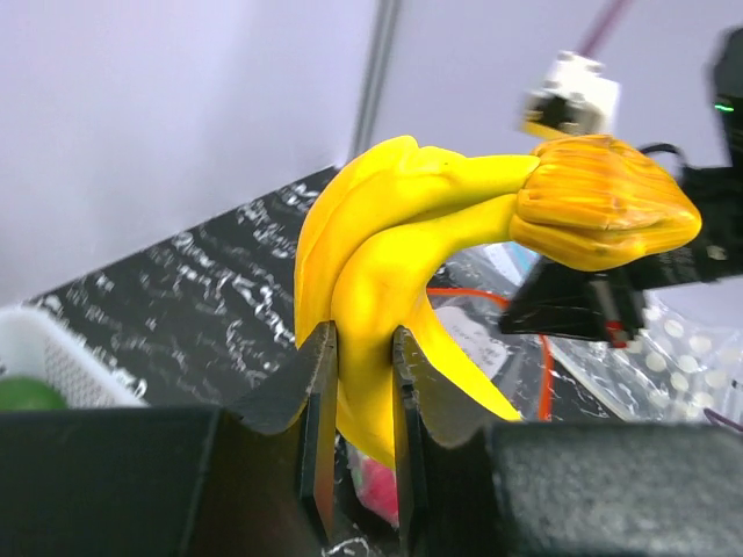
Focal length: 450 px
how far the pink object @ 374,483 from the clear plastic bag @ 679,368 53.5 cm
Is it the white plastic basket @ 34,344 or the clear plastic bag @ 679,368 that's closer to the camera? the white plastic basket
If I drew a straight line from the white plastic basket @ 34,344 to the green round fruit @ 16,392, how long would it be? 5.4 cm
